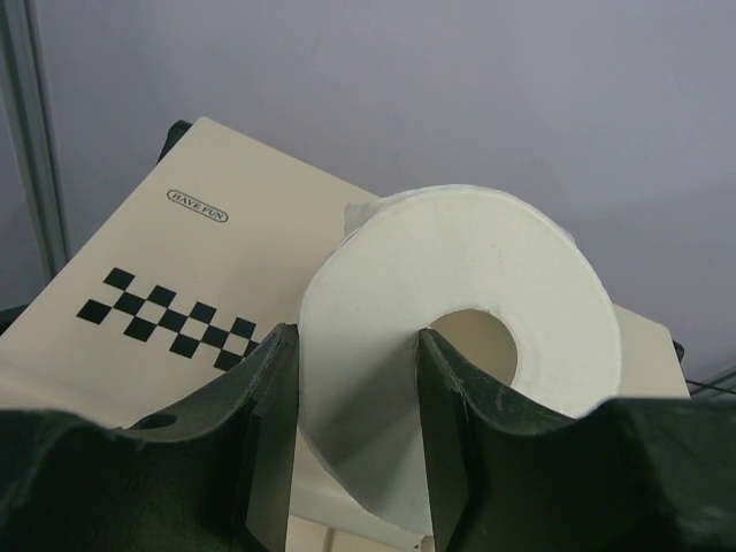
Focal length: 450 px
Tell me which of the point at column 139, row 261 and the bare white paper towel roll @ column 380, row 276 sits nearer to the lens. Should be the bare white paper towel roll @ column 380, row 276.
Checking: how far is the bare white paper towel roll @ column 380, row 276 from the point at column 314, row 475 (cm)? Straight line: 13.4 centimeters.
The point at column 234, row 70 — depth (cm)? Roughly 45.8 centimeters from the viewpoint.
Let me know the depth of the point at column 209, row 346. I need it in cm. Its depth is about 24.8 centimeters.
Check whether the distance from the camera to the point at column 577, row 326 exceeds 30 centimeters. nope
